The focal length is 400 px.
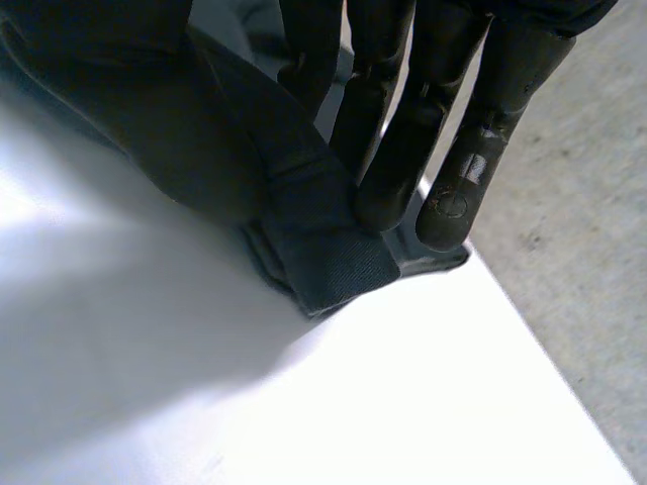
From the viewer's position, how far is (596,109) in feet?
1.620

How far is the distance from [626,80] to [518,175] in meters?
0.158

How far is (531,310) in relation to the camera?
55.4cm

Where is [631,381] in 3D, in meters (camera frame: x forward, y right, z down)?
(0.499, 0.394, 0.180)

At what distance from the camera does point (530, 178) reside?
1.775 ft

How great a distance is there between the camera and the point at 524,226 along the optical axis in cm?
55.0

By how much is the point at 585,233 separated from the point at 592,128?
133mm

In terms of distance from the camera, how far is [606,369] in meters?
0.512

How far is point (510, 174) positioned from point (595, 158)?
0.330ft

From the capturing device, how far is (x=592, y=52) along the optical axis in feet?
1.611

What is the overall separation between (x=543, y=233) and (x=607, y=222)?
7.2cm

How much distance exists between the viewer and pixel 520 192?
0.550 meters

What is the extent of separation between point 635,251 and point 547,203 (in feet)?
0.372

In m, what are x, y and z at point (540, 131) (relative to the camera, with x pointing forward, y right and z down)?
(0.530, 0.295, -0.144)

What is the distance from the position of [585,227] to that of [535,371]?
7.71 inches

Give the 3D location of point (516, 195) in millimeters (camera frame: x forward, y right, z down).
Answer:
(552, 273, -61)

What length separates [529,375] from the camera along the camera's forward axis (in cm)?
46.8

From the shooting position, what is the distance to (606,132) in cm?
49.1
